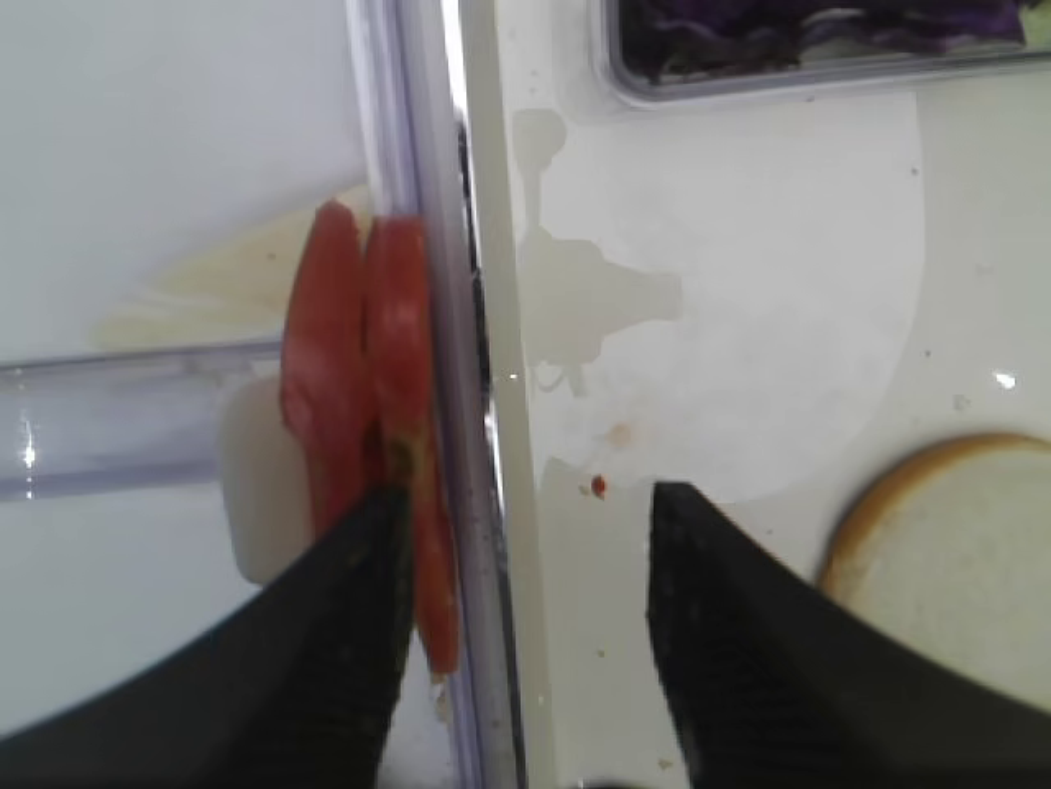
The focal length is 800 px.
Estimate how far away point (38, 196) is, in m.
0.189
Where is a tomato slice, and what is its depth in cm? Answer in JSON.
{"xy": [399, 344], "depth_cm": 14.1}
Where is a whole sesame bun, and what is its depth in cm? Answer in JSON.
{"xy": [940, 558], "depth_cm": 20.5}
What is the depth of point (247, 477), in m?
0.155
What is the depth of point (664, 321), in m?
0.201
